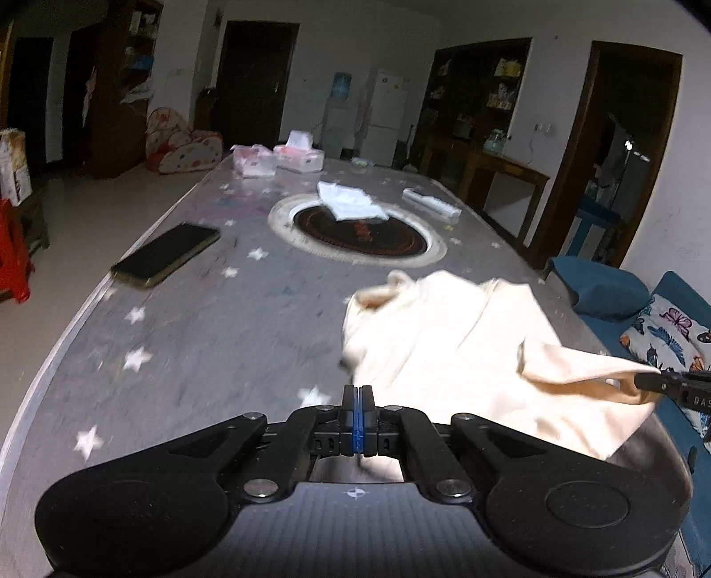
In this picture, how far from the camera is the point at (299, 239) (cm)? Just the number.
48
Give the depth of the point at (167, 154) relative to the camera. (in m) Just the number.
2.65
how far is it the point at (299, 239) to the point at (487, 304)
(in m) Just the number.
0.28
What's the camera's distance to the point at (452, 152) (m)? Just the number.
2.19
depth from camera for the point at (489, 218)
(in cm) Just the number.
296
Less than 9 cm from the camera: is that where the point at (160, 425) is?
no
